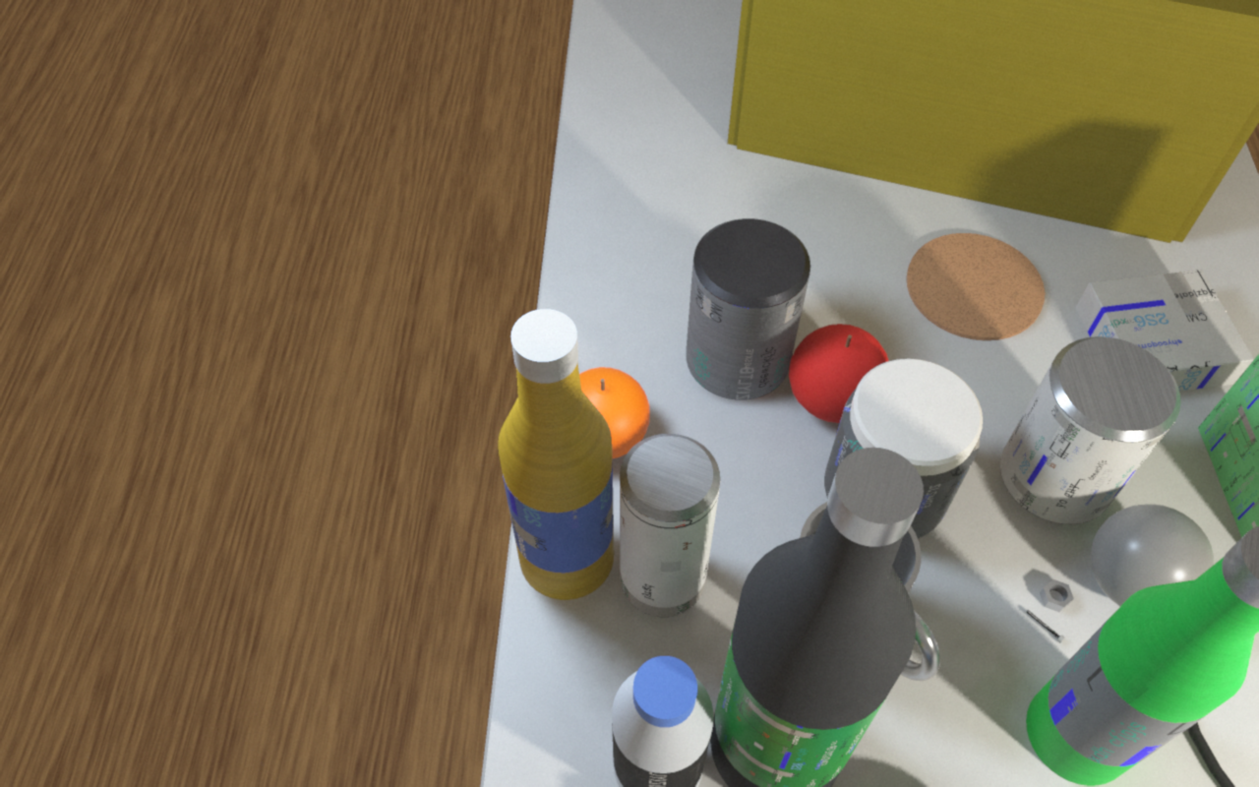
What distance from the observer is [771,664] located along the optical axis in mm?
447

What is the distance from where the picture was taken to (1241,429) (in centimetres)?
68.8

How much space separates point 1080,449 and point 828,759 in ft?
0.81

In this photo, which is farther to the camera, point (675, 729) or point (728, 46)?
point (728, 46)

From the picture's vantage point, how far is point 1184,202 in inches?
31.46

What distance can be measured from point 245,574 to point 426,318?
0.50 meters

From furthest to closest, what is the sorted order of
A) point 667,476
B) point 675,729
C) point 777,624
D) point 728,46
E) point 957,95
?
point 728,46 > point 957,95 > point 667,476 > point 675,729 > point 777,624

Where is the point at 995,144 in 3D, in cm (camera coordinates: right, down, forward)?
(27.4, -18.6, 80.8)

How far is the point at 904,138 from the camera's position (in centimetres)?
82.9

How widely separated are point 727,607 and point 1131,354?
0.28 metres

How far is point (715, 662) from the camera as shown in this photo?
64.5 cm

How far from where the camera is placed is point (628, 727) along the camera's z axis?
521 mm

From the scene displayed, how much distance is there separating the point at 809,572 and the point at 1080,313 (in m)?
0.47

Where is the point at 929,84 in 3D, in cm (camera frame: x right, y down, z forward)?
(21.8, -22.4, 78.4)

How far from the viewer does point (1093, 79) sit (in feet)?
2.43

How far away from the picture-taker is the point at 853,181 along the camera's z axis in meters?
0.87

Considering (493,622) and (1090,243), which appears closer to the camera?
(1090,243)
